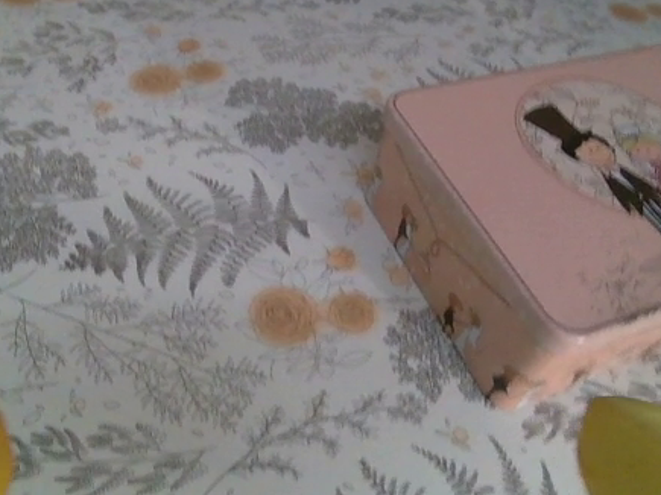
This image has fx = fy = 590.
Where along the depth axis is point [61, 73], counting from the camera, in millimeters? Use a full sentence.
Point [61, 73] has a depth from the camera of 457 mm.
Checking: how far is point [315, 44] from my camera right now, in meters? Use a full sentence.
Point [315, 44] is at a depth of 0.527 m.
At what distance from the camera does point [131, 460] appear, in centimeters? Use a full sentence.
Looking through the camera, point [131, 460] is about 29.0 cm away.
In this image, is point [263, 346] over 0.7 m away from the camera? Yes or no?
no
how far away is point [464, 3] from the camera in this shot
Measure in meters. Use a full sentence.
The camera is separated from point [464, 3] by 0.606 m.
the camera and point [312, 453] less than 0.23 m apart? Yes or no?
no
